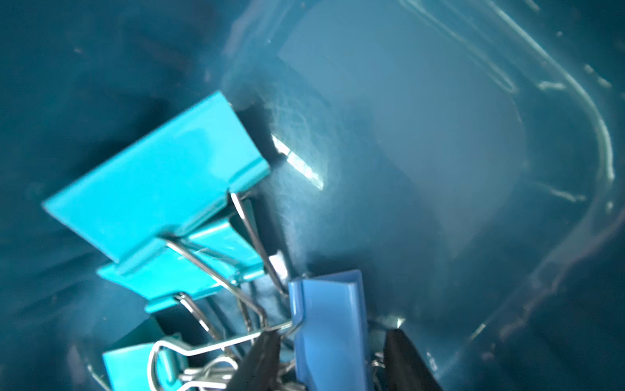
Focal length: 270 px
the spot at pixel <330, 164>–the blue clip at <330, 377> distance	6 cm
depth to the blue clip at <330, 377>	8 cm
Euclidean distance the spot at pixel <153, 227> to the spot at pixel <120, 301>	6 cm
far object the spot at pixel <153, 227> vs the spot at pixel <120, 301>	The spot at pixel <120, 301>
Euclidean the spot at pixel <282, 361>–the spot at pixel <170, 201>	7 cm
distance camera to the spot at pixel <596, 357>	8 cm
